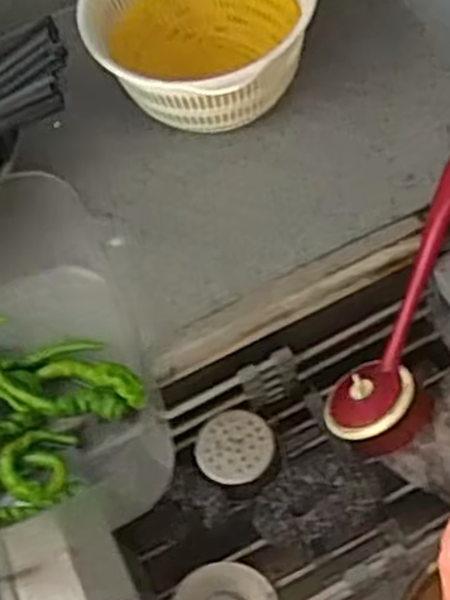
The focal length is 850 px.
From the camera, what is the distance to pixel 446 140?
735mm

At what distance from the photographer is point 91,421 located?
0.648m

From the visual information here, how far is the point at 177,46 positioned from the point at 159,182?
14.9cm

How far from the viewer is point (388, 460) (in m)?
0.677

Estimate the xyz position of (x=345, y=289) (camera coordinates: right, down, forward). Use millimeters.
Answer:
(97, -8, 684)

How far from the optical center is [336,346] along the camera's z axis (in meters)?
0.703

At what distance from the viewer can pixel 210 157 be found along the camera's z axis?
30.45 inches

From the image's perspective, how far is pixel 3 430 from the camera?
64.0cm

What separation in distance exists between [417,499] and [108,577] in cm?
25.2

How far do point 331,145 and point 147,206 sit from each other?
170 millimetres

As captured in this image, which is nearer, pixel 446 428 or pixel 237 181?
pixel 446 428

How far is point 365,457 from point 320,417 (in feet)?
0.181

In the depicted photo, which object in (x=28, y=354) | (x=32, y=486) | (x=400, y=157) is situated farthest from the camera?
(x=400, y=157)

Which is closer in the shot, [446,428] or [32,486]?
[32,486]

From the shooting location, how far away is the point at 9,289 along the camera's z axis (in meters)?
0.705

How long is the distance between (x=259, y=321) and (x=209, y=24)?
1.030 feet

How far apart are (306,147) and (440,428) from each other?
272 mm

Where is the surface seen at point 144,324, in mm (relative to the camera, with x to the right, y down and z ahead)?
(-63, 19, 677)

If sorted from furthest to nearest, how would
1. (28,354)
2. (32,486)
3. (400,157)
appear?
(400,157), (28,354), (32,486)

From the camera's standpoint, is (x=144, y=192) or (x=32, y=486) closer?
(x=32, y=486)

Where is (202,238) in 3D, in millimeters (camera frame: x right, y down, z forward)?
(-18, -52, 725)

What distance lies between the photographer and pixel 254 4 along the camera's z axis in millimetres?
770

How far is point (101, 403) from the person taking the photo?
0.633 metres
